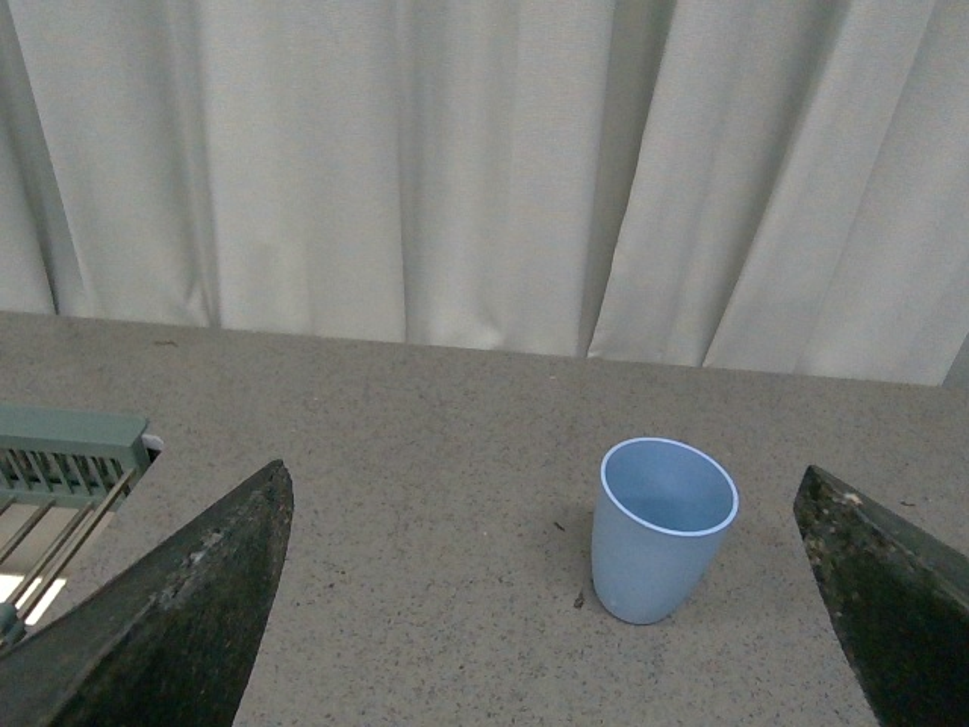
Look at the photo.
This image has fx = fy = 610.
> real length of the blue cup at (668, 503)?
~115 millimeters.
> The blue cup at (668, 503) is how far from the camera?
~399 millimeters.
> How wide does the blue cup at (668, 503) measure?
~71 millimeters.
